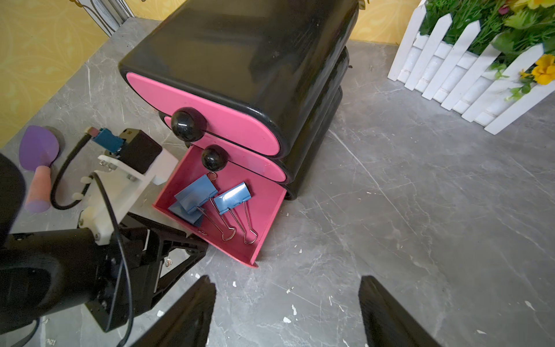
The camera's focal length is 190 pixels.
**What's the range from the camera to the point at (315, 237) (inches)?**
11.1

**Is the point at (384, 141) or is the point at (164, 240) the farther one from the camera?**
point at (384, 141)

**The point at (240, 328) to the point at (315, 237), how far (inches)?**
5.6

